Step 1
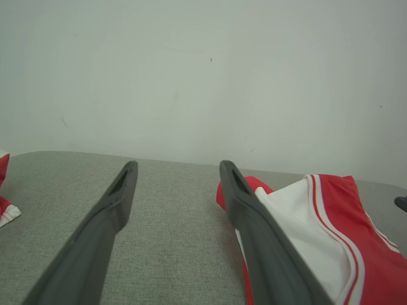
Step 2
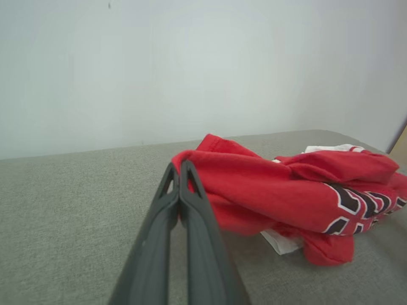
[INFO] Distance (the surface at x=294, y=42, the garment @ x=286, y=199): 23 inches
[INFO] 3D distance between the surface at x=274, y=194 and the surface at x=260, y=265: 4 inches
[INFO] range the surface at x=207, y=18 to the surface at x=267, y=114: 13 inches
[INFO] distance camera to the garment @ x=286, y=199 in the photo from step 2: 6 inches
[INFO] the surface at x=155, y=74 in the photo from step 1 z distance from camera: 20 inches
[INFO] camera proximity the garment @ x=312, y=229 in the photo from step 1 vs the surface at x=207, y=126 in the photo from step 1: the garment @ x=312, y=229 in the photo from step 1
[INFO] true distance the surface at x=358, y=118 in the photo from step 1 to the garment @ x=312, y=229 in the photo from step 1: 24 inches
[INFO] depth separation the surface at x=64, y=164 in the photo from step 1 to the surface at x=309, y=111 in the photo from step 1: 10 inches
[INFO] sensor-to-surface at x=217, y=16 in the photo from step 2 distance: 18 inches
